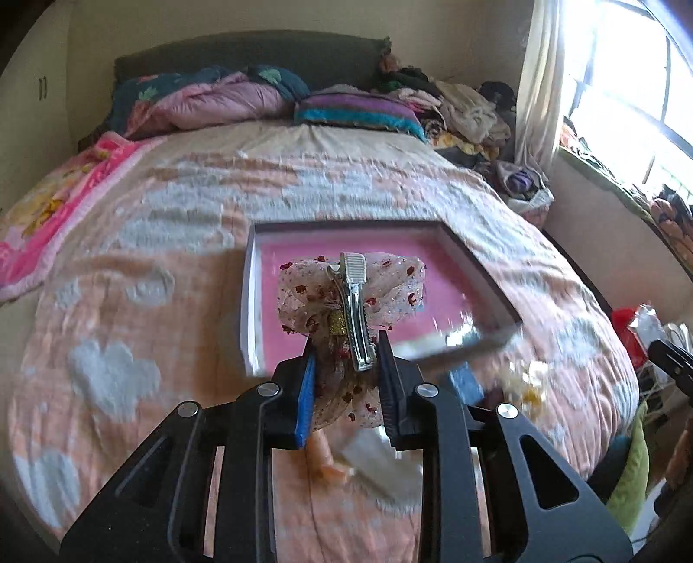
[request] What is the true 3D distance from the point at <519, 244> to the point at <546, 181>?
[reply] Best guess: 139.5 cm.
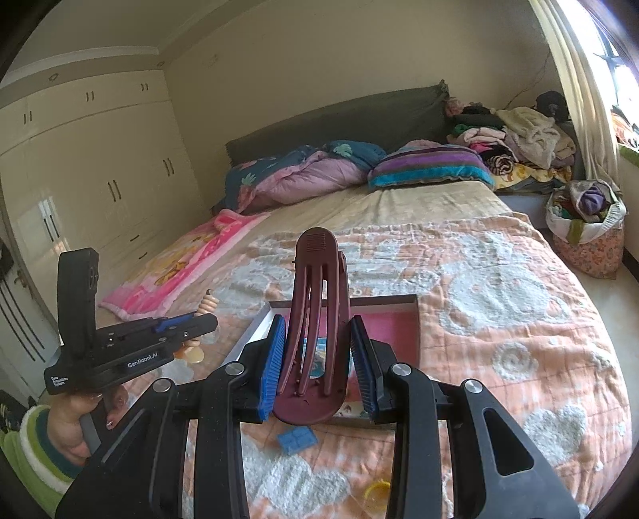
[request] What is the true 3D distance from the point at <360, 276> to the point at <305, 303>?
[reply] Best guess: 44.3 cm.
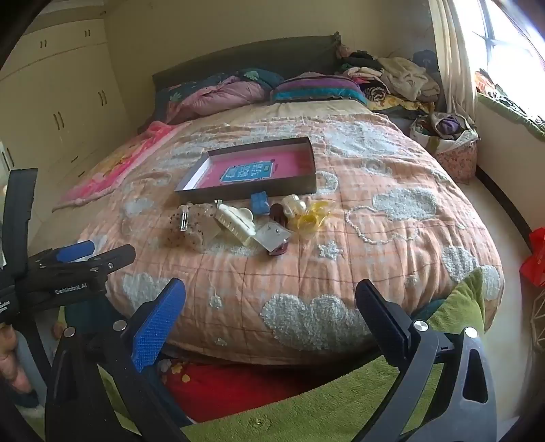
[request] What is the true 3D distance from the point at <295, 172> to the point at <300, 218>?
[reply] Best guess: 16.2 cm.
